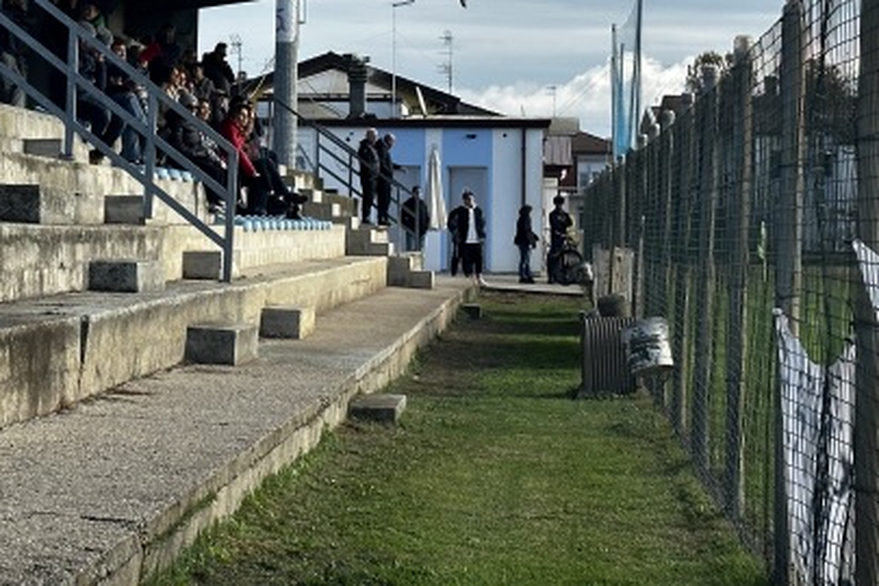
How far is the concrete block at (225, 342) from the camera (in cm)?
1074.2
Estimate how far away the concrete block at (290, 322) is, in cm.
1317.2
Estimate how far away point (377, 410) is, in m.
10.922
